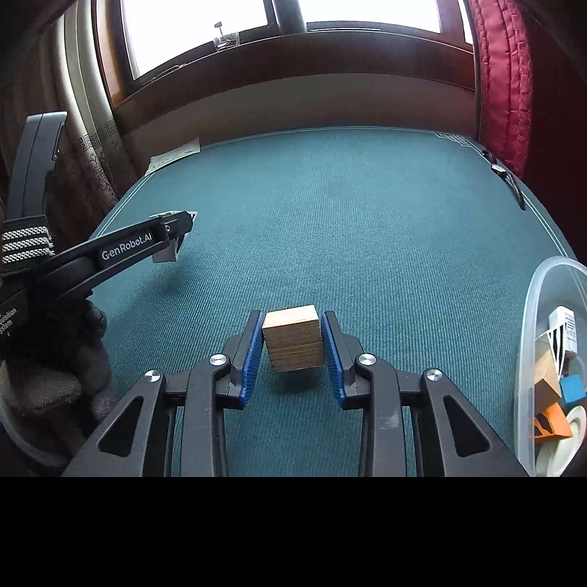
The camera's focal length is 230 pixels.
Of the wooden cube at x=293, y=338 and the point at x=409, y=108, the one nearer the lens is the wooden cube at x=293, y=338.
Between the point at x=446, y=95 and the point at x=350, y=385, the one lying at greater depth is the point at x=446, y=95.
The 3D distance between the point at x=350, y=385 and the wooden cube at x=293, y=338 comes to 4.4 centimeters.
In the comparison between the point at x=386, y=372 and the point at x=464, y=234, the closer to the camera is the point at x=386, y=372.
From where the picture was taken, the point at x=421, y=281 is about 15.1 centimeters away.
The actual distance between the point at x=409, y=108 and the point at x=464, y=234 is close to 42.4 centimeters.
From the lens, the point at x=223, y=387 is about 6.6 centimeters away.
